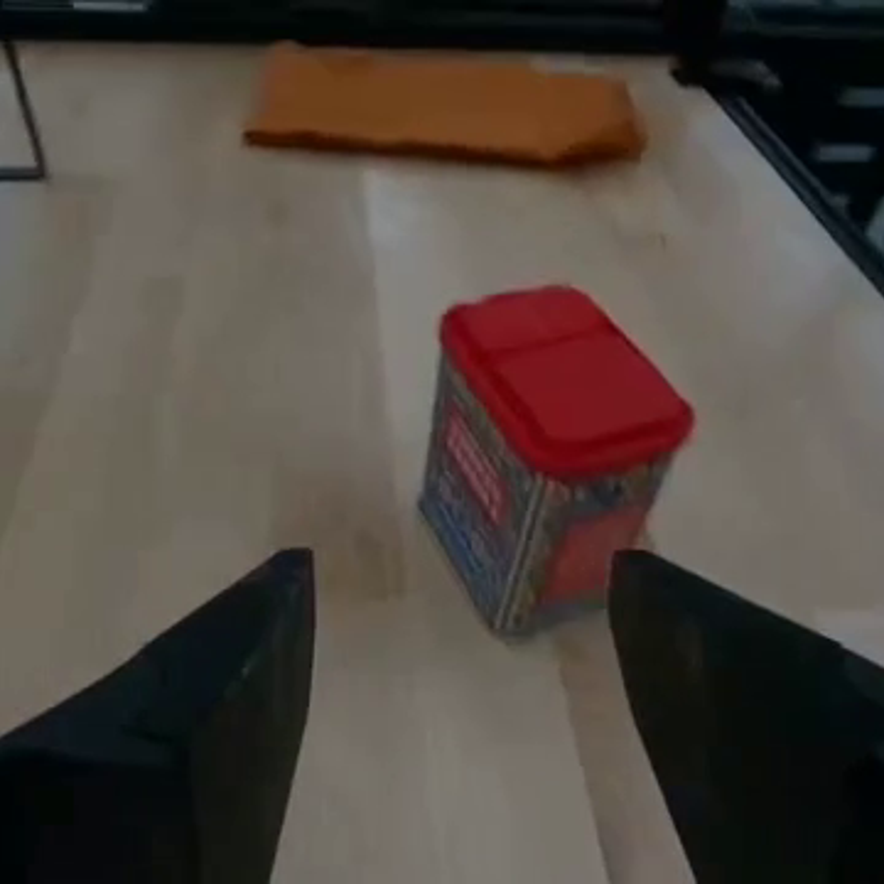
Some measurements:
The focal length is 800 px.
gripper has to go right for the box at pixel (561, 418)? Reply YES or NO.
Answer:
YES.
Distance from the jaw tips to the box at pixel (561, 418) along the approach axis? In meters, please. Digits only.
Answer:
0.084
